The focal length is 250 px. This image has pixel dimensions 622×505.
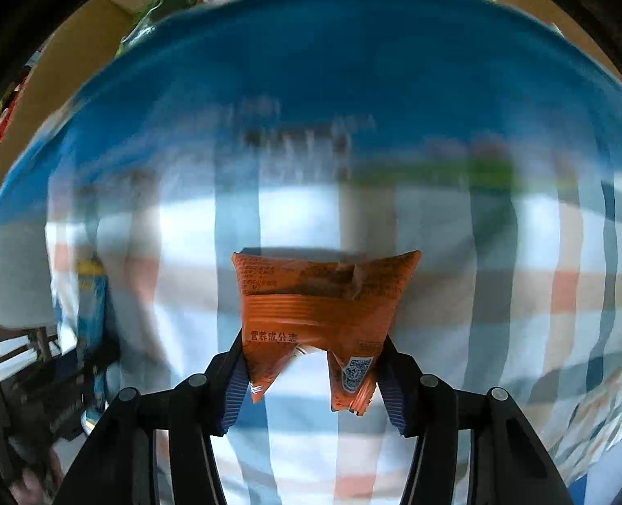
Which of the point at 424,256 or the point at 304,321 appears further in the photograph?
the point at 424,256

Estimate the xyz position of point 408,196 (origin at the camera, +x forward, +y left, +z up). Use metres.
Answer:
(0.115, -0.047, 0.028)

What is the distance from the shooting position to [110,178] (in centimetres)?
14.4

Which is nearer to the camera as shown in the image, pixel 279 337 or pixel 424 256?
pixel 279 337

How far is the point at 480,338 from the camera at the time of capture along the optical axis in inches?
4.29

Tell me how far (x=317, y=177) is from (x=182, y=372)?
147mm

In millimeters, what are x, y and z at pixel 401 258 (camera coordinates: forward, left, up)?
(97, -37, -2)

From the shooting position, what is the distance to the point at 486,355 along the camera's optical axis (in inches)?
4.27

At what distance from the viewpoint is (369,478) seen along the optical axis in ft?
0.390

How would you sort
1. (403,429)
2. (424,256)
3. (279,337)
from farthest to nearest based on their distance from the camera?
1. (424,256)
2. (279,337)
3. (403,429)

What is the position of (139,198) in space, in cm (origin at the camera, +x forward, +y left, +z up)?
(13.9, 11.6, 3.8)

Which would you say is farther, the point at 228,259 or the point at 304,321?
the point at 228,259

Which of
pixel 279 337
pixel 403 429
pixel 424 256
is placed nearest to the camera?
pixel 403 429

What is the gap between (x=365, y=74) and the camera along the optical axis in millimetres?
115

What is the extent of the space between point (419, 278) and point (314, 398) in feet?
0.285

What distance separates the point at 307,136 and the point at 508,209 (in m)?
0.116

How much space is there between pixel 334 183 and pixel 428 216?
49 millimetres

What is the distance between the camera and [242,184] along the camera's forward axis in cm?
12.8

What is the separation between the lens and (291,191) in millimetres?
124

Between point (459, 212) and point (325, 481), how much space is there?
0.195 m

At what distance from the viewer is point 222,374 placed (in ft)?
0.254

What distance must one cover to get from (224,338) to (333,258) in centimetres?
7.7

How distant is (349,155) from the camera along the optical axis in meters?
0.118
